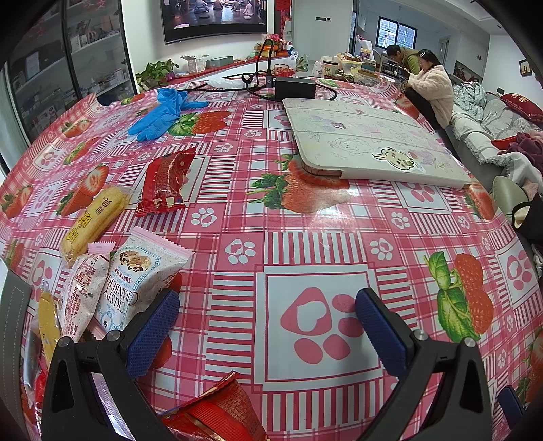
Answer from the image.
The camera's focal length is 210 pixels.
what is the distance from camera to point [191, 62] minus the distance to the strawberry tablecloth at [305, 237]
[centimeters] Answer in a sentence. Behind the strawberry tablecloth at [305, 237], at a greater camera distance, sits point [191, 62], by 136.6 cm.
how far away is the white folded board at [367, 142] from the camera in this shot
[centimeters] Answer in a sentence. The z-distance from the camera to the white folded board at [367, 142] is 19.6 cm.
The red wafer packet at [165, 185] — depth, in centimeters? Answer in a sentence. From the lens, the red wafer packet at [165, 185] is about 13.8 cm away.
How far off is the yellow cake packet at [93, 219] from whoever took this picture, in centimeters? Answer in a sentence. The distance between the lens and the yellow cake packet at [93, 219] is 13.3 cm.
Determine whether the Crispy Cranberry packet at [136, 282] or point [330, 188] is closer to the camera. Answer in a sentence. Of the Crispy Cranberry packet at [136, 282] and point [330, 188], nearest the camera position is the Crispy Cranberry packet at [136, 282].
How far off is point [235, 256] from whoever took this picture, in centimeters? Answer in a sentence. The camera depth at point [235, 256] is 12.8 cm.
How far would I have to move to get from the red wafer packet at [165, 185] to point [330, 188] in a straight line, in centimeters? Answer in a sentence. The estimated distance from point [330, 188] to the red wafer packet at [165, 185] is 13.0 cm.
